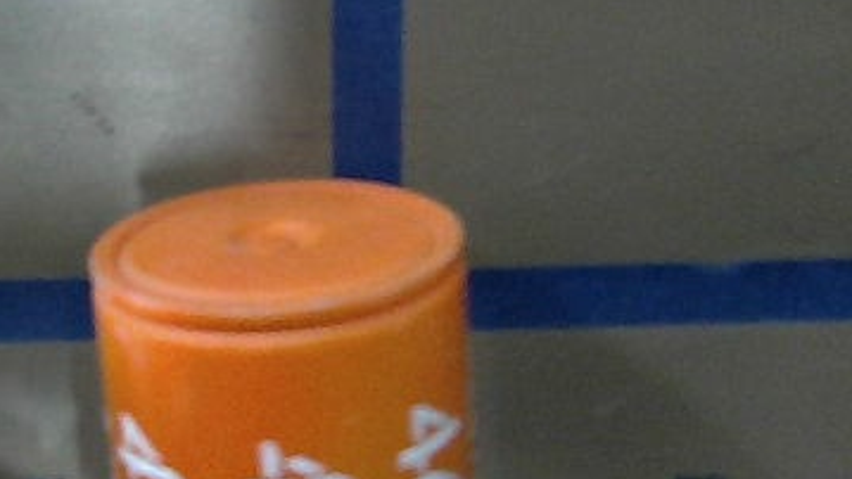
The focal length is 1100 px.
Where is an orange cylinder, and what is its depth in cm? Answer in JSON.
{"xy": [281, 321], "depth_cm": 11.5}
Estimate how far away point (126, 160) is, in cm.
15.7
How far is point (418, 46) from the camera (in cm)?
15.5
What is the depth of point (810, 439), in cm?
17.0
